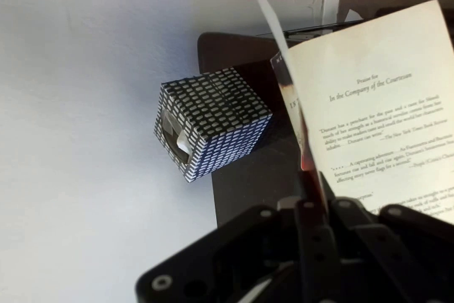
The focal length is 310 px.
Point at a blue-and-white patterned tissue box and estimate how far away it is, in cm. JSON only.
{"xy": [213, 118], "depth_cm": 42.8}
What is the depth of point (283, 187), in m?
0.53
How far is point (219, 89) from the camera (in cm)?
46.6
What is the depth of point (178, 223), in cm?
103.1
